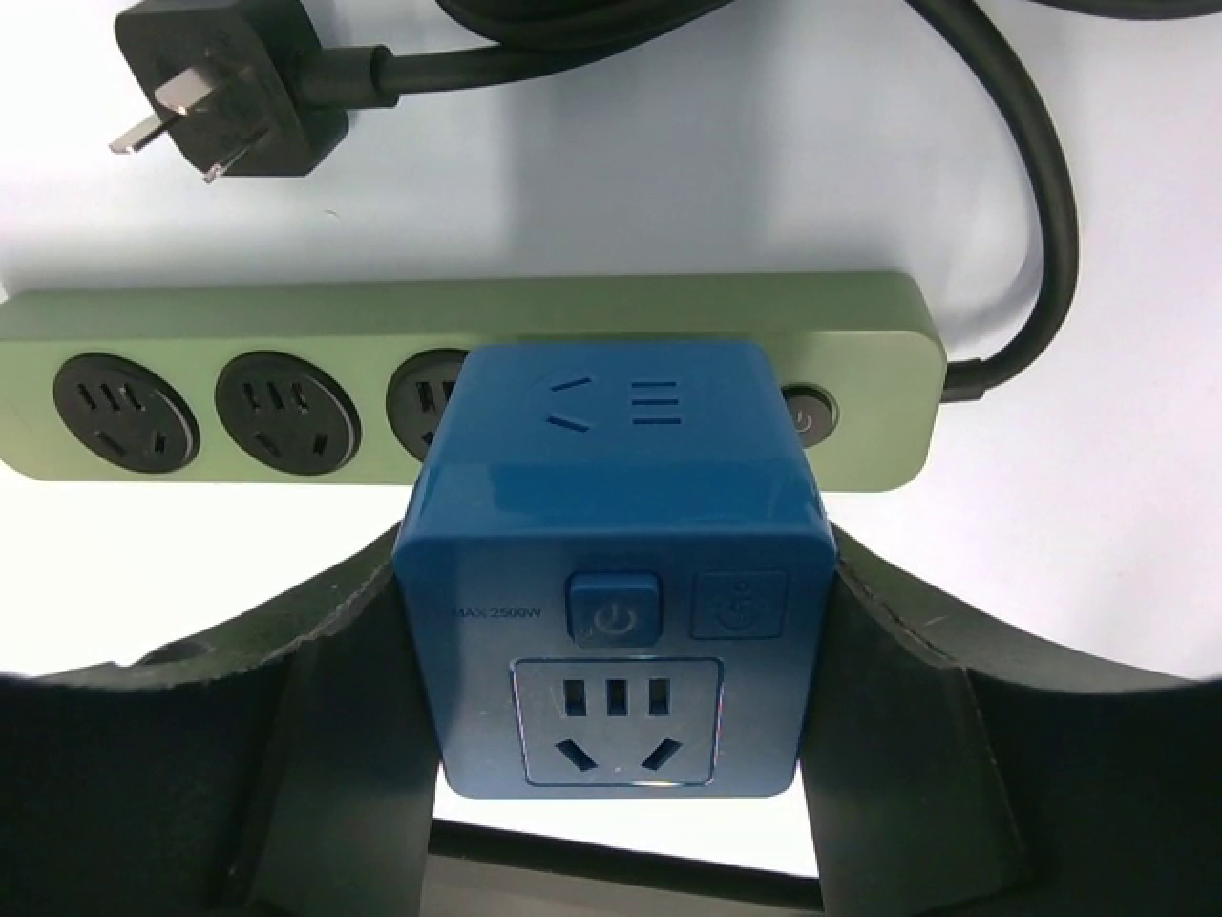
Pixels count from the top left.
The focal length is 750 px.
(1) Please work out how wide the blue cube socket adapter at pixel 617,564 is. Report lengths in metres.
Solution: 0.057 metres
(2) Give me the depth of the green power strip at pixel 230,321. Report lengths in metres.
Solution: 0.161 metres
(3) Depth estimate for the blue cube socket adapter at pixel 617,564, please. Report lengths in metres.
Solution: 0.097 metres
